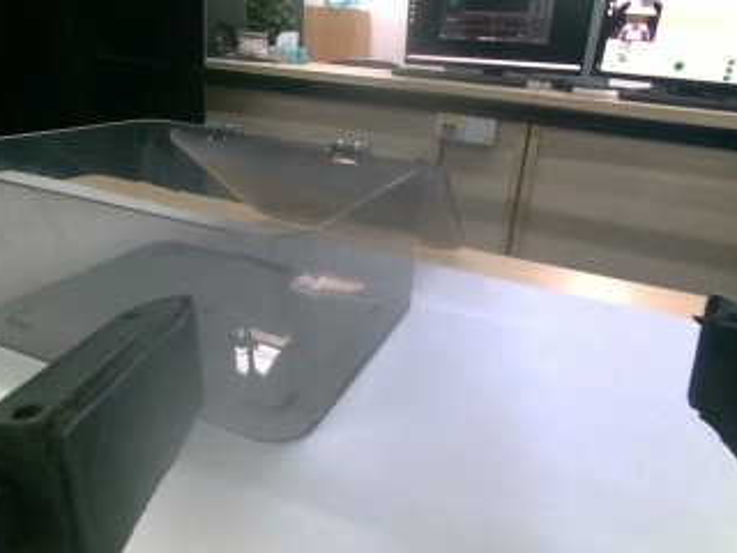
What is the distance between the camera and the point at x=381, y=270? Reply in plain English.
The distance from the camera to the point at x=381, y=270 is 27 centimeters.
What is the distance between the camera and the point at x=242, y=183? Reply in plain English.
The distance from the camera to the point at x=242, y=183 is 39 centimeters.
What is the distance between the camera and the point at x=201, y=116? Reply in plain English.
The distance from the camera to the point at x=201, y=116 is 134 centimeters.
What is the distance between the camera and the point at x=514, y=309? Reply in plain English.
The distance from the camera to the point at x=514, y=309 is 34 centimeters.
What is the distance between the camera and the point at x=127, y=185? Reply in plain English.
The distance from the camera to the point at x=127, y=185 is 38 centimeters.
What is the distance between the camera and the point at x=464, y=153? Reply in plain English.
The distance from the camera to the point at x=464, y=153 is 144 centimeters.
